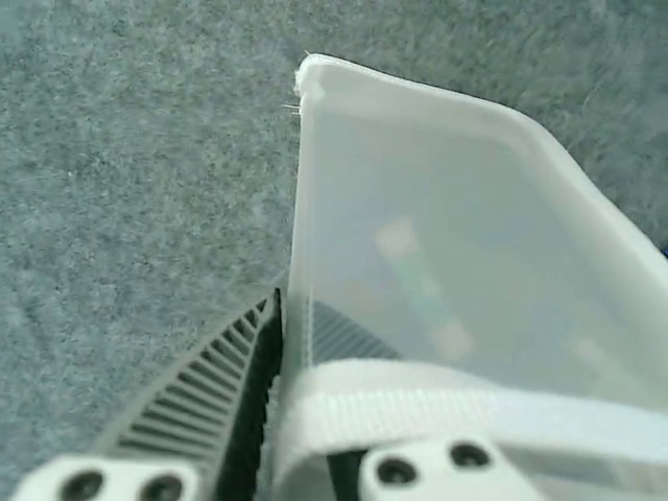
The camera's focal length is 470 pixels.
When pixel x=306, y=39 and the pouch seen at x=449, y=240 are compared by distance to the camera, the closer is the pouch seen at x=449, y=240.
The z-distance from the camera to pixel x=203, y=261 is 23.6 cm.
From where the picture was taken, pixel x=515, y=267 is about 19.4 cm away.
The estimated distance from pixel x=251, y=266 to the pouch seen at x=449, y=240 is 10.2 cm.
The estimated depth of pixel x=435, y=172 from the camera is 18.9 cm.
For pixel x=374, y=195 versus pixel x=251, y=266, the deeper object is pixel x=251, y=266.
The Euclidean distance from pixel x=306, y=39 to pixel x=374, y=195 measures 10.2 cm.
